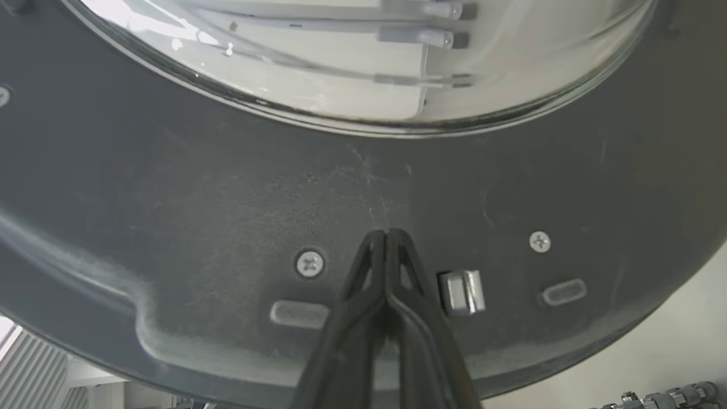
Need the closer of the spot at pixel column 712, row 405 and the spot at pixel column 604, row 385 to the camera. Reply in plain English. Pretty sure it's the spot at pixel column 712, row 405.
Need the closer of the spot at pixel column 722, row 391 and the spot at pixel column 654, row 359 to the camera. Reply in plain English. Pretty sure it's the spot at pixel column 722, row 391.
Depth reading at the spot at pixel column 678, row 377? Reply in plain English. The depth is 46.4 cm.
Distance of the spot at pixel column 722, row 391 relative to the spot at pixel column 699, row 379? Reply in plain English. 2.8 cm or so.
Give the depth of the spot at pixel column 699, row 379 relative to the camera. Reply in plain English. Its depth is about 43.8 cm.
